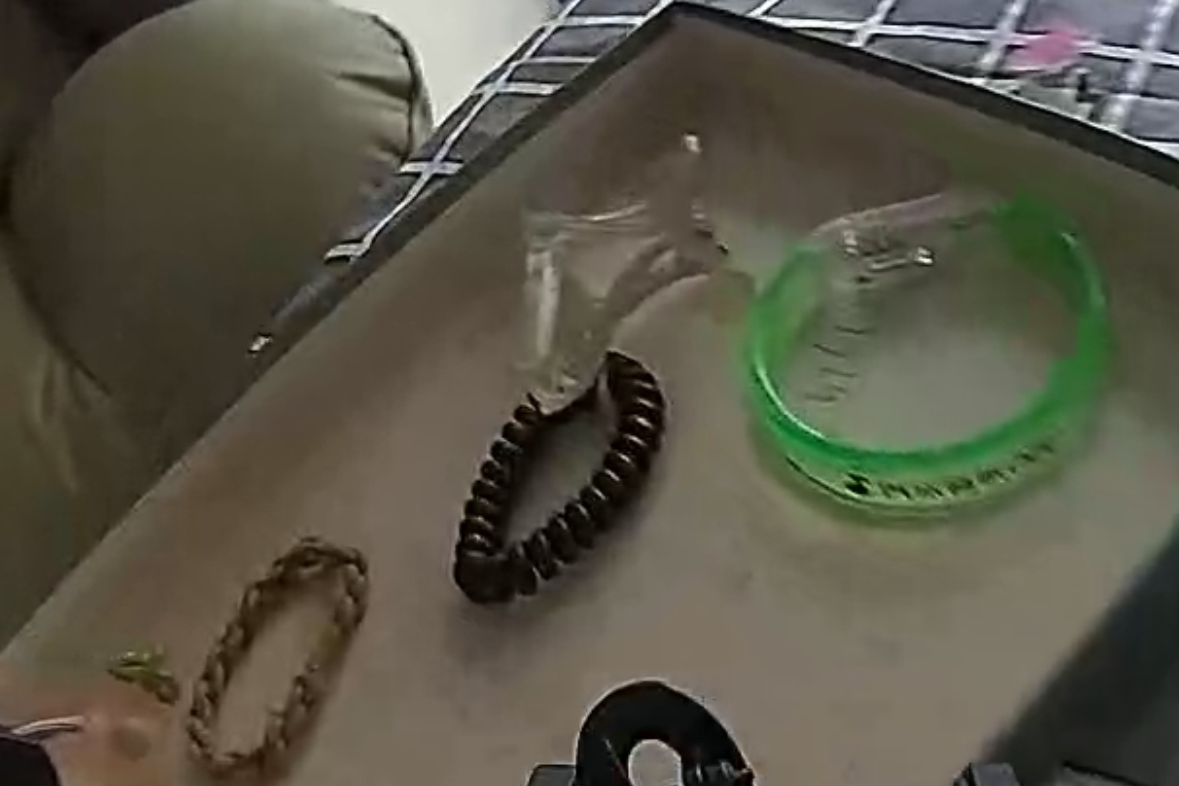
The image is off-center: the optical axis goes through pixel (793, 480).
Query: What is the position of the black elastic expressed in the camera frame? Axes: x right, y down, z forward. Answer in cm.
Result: (-5.7, 1.3, 24.5)
